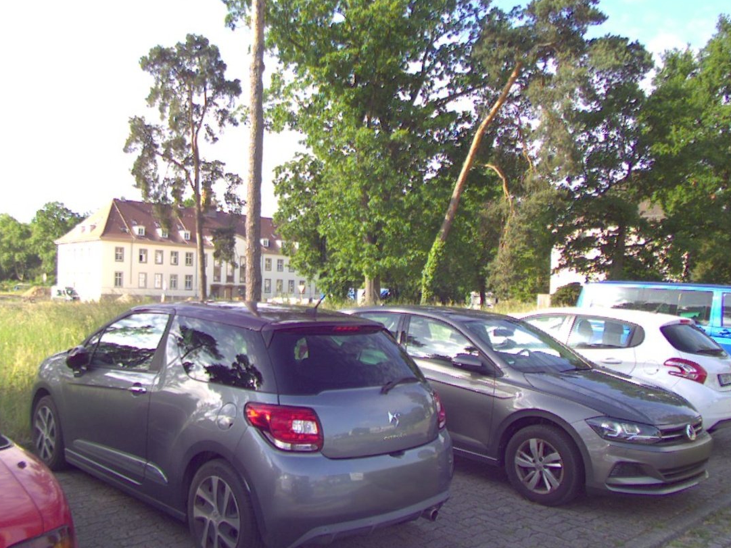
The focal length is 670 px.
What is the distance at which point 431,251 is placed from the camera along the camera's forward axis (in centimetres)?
4264

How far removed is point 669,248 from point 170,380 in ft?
189

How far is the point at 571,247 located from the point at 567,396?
4793 cm

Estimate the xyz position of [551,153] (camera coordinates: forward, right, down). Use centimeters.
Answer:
(3996, 1018, -645)

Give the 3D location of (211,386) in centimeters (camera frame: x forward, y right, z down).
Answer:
(377, -89, 63)

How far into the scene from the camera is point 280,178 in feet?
243

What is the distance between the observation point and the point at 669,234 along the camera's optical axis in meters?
54.8

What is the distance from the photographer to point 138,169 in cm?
5027

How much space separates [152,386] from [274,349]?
1.08m

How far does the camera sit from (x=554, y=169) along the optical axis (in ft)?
139

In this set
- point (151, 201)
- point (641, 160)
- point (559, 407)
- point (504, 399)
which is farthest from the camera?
point (641, 160)

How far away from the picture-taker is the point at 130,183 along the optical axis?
51144mm

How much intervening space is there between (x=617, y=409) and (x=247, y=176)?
1548 cm

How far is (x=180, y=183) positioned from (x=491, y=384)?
170 feet

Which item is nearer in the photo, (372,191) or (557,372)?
(557,372)

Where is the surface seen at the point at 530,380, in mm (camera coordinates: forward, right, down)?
(5658, 1304, 833)

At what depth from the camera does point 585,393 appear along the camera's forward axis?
5.42 meters

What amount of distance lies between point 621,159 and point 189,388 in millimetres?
52684

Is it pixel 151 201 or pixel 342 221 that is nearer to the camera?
pixel 342 221

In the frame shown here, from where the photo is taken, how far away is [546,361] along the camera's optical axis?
19.8ft

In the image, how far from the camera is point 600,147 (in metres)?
51.1

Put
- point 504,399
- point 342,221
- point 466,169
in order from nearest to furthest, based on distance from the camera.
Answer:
1. point 504,399
2. point 466,169
3. point 342,221

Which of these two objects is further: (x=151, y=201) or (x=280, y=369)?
(x=151, y=201)
